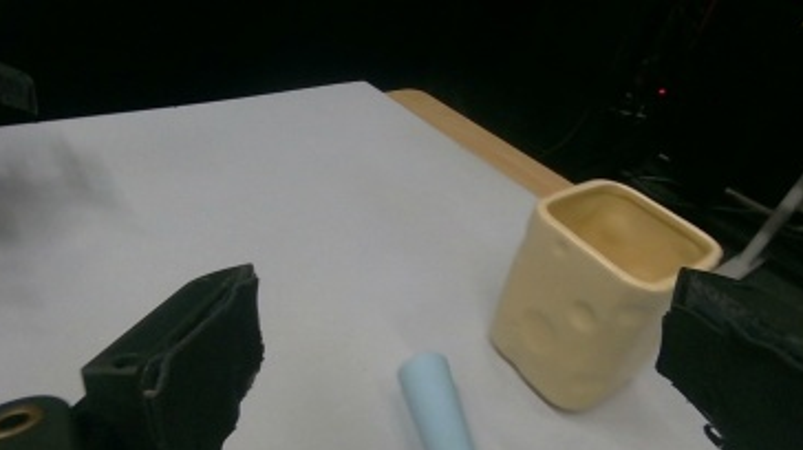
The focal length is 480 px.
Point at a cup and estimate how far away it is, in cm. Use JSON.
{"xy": [594, 292], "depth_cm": 23.9}
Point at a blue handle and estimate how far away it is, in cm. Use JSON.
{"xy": [446, 440], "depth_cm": 25.1}
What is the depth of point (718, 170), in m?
1.768
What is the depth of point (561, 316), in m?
0.260
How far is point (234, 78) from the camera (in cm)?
65.9
